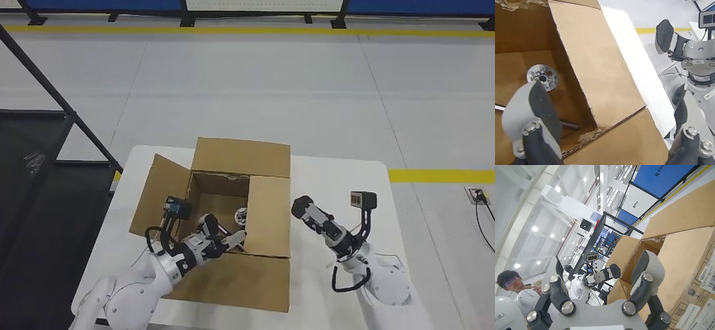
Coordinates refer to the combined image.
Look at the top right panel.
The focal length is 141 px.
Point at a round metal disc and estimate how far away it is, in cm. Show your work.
Pixel: (543, 76)
Edge pixels: (528, 69), (557, 83)
Apparent size = √((557 − 528)² + (83 − 69)²) = 32 px
Actual size ≈ 6.0 cm
Distance = focal length × actual size ÷ apparent size = 141 × 6.0 ÷ 32 = 26.4 cm
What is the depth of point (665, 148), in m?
0.266
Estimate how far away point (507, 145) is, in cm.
24.9
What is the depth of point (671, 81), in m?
2.053
